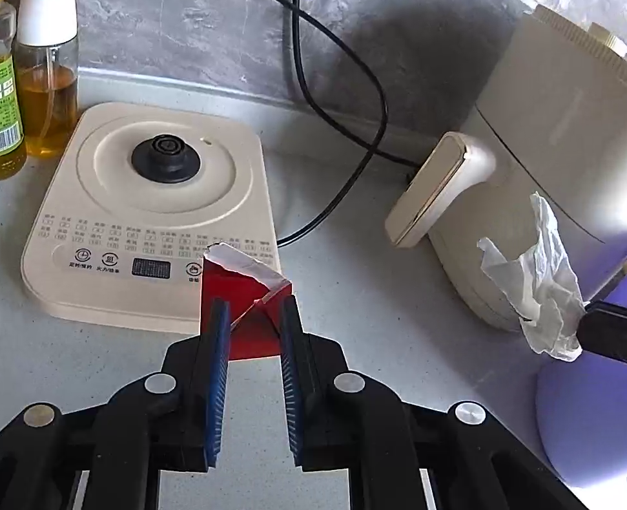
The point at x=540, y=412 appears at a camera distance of two hundred eighty-nine millimetres.
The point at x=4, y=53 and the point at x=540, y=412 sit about five hundred twelve millimetres from each other.
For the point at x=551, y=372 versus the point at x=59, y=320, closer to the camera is the point at x=59, y=320.
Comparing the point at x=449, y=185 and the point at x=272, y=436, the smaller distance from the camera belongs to the point at x=272, y=436.
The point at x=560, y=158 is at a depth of two hundred forty-nine millimetres.
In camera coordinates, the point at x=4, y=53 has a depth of one hundred eighty-nine millimetres.
